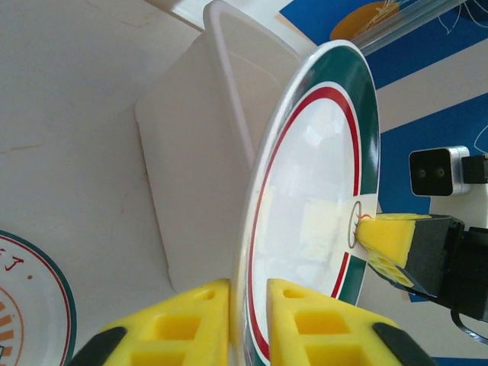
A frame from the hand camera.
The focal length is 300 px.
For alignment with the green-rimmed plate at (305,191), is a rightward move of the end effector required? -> Yep
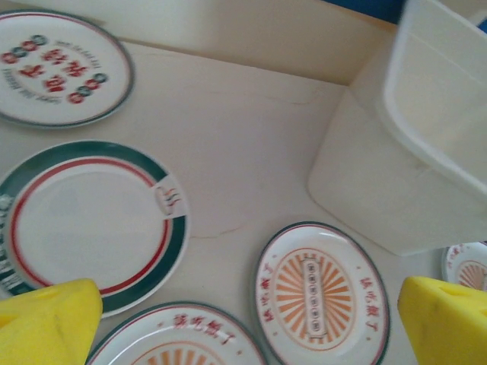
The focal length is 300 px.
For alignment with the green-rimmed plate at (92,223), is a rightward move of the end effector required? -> Nope
